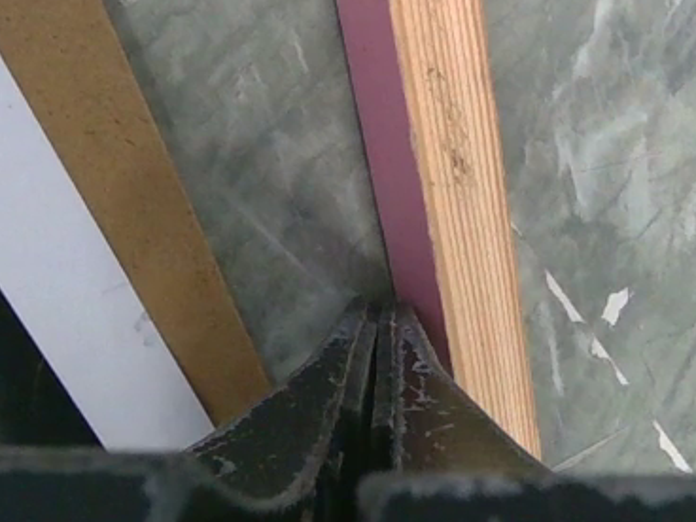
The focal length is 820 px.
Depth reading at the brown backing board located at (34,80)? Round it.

Maybe 0.12 m.

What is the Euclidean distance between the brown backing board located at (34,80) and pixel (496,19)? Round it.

Best guess: 0.08 m.

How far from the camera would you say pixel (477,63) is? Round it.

Maybe 0.13 m.

